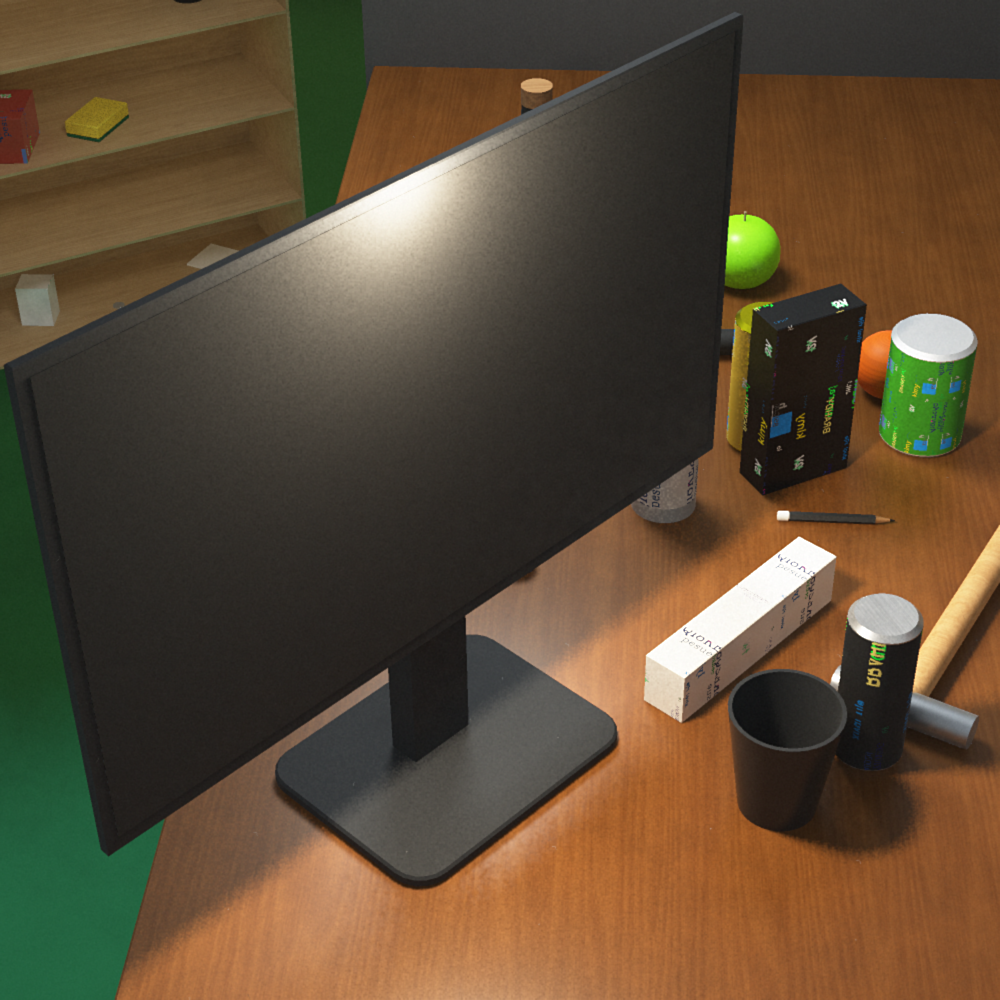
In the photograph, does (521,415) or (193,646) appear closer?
(193,646)

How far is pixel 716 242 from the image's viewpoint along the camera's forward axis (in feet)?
4.616

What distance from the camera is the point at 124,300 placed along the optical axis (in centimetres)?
355.9

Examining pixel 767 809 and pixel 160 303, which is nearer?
pixel 160 303

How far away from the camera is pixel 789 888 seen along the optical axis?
4.421 feet

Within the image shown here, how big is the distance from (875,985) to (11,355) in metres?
2.475

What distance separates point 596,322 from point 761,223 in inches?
25.42

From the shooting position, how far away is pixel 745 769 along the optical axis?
1.360 m

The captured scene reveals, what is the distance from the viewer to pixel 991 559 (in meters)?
1.586

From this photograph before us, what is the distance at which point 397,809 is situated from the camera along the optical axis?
139.6cm

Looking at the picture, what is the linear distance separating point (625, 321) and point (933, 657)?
0.371m

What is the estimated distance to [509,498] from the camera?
53.35 inches

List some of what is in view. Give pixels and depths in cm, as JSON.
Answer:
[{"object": "box", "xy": [738, 629], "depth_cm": 148.8}]

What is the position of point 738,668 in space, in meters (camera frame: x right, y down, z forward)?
(0.185, 0.131, 1.510)

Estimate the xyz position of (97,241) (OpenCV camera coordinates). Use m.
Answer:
(-0.699, -0.449, 3.376)

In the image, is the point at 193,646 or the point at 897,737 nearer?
the point at 193,646

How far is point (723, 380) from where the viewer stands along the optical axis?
183.9 centimetres

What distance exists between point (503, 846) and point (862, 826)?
258mm
